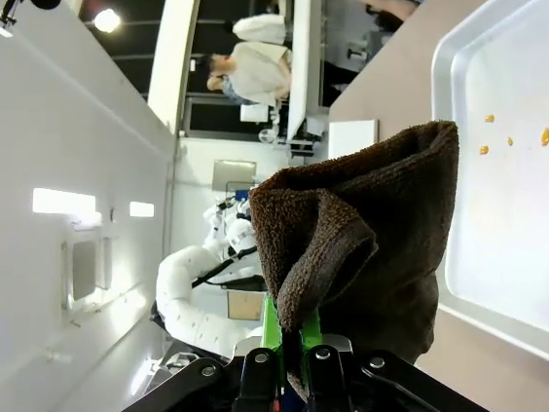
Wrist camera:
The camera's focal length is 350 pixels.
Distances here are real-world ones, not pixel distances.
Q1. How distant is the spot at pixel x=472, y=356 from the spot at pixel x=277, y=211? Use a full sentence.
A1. The 3D distance between the spot at pixel x=277, y=211 and the spot at pixel x=472, y=356 comes to 0.38 m.

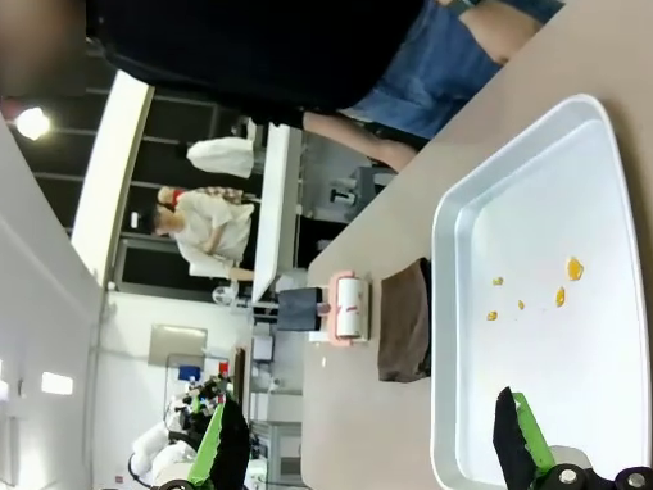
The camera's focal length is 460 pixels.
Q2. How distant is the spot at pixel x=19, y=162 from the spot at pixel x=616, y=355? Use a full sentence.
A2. The 3D distance between the spot at pixel x=616, y=355 and the spot at pixel x=19, y=162 comes to 3.71 m.

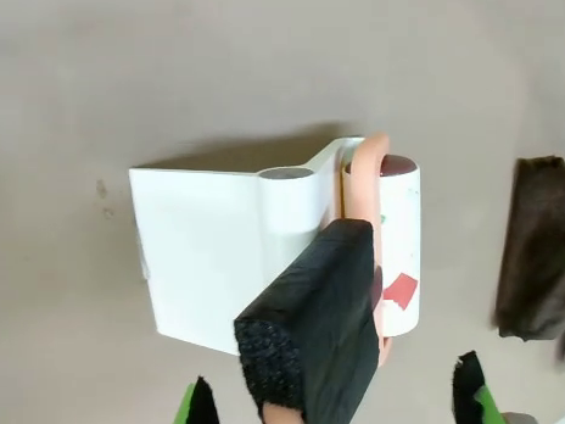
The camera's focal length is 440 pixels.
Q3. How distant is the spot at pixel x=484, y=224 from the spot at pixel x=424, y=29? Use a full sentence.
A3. The 3D distance between the spot at pixel x=424, y=29 and the spot at pixel x=484, y=224 comes to 0.16 m.

